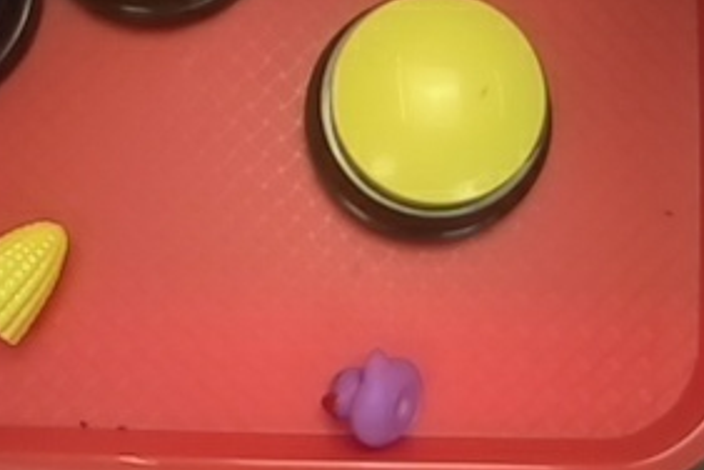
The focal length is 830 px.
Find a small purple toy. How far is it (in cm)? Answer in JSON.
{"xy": [380, 398], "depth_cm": 27.4}
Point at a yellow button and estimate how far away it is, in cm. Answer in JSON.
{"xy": [433, 98], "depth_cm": 26.2}
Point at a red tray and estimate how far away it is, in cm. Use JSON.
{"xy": [178, 386], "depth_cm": 29.1}
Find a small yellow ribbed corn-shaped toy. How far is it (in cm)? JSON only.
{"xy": [8, 281], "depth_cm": 26.8}
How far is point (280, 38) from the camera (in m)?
0.30
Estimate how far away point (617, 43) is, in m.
0.30
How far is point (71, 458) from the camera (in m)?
0.28
